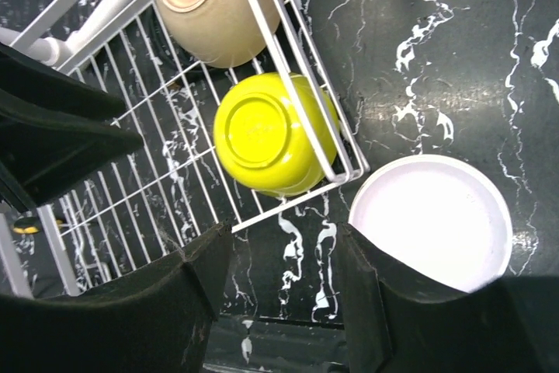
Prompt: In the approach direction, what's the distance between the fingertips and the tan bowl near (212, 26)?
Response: 8.0 in ahead.

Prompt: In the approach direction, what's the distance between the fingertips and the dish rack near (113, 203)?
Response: 7.8 in ahead.

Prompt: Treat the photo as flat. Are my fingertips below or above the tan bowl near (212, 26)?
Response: The fingertips appear below the tan bowl near (212, 26) in the photo.

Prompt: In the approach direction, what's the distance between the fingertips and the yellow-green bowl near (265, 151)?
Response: 4.4 in ahead.

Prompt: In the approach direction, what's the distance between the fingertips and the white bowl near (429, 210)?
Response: 3.0 in ahead.

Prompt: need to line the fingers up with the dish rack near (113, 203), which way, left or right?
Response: From what I can see, left.

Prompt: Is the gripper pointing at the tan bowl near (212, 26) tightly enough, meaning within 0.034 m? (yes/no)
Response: No.

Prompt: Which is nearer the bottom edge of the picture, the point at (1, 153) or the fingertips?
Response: The fingertips are closer to the bottom edge than the point at (1, 153).

